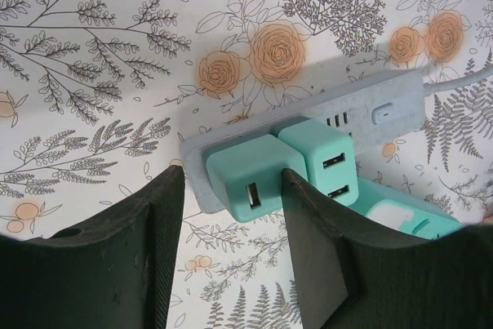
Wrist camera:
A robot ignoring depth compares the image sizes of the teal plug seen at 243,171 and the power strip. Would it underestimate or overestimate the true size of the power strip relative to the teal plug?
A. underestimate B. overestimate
A.
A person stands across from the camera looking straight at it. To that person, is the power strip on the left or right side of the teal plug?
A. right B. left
B.
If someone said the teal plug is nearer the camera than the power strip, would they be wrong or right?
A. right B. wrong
A.
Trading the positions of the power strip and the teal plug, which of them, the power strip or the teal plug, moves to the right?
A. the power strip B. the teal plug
B.
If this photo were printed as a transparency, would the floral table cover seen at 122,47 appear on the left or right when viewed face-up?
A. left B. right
A.
